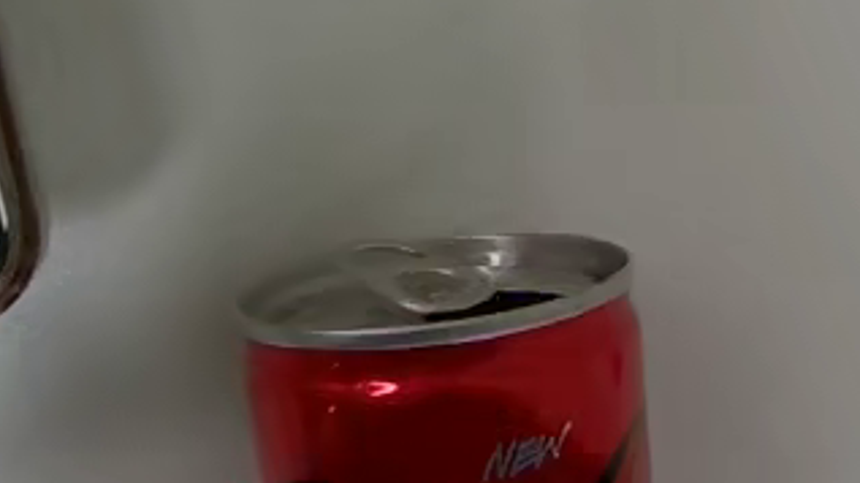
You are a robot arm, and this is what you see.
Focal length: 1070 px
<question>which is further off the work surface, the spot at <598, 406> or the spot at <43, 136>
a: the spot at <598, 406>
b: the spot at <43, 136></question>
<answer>a</answer>
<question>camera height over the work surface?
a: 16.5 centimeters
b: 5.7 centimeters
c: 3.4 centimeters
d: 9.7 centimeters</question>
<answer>a</answer>
